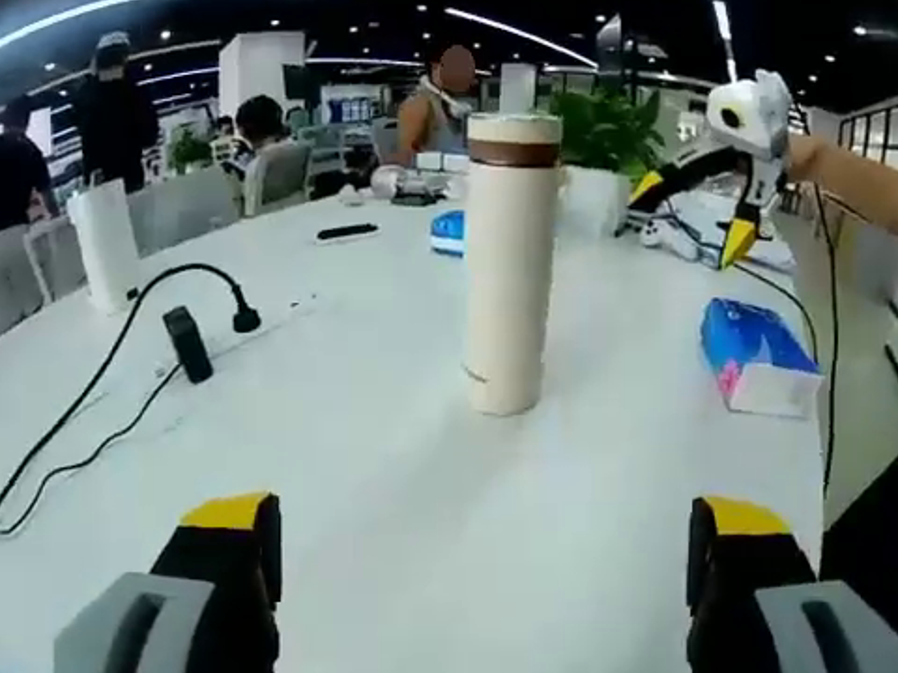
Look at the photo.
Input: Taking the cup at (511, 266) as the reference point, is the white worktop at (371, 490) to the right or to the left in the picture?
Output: Left
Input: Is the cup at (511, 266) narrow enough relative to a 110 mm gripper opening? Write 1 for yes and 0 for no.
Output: 1
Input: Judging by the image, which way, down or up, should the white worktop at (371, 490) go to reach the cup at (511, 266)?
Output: Up
